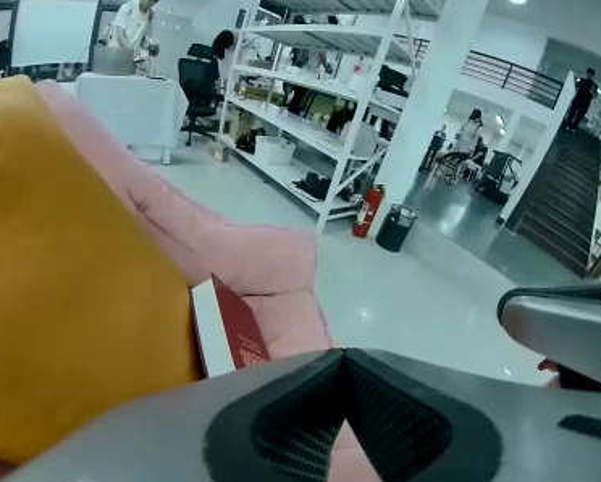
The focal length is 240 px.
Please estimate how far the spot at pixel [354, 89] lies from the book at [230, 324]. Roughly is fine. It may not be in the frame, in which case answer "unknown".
1.5 meters
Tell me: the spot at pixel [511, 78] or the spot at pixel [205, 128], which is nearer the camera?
The spot at pixel [205, 128]
